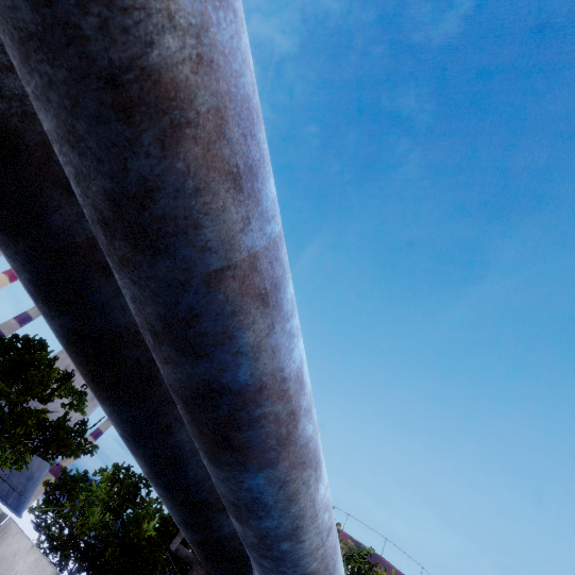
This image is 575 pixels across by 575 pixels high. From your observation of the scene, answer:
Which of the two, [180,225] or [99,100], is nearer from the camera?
[99,100]

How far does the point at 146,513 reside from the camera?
15.4 meters

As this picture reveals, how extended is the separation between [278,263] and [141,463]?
5.94 feet

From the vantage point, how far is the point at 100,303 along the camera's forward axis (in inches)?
59.1

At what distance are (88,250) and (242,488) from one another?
3.96 feet

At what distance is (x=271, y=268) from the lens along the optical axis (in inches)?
41.8

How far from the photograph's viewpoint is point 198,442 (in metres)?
1.40

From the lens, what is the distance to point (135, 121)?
2.35 ft

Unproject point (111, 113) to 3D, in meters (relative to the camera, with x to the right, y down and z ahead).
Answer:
(-0.38, -0.37, 0.71)

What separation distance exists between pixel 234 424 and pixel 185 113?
3.31ft

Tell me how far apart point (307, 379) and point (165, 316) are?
0.72 metres

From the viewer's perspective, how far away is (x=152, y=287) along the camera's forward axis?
94 centimetres

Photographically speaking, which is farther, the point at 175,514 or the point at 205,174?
the point at 175,514

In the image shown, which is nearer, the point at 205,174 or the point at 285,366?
the point at 205,174

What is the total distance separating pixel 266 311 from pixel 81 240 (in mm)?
889

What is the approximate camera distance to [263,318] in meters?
1.08

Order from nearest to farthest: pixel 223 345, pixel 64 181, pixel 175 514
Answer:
pixel 223 345 < pixel 64 181 < pixel 175 514

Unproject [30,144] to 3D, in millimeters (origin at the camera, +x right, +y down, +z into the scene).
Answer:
(-930, -515, 1180)

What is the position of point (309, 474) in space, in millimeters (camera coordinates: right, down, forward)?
(97, 863, 1571)

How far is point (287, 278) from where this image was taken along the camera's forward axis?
1185mm

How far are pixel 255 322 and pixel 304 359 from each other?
17.1 inches

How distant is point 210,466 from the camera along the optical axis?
1.46 metres

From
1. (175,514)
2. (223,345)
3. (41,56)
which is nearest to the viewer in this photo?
(41,56)
